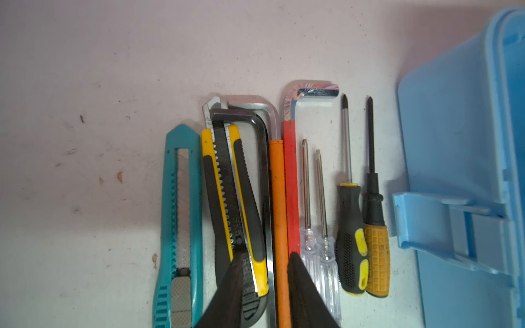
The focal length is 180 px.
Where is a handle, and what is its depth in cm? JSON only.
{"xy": [350, 243], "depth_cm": 14.9}
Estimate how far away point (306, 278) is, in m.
0.076
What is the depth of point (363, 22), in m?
0.173
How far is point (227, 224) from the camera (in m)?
0.137
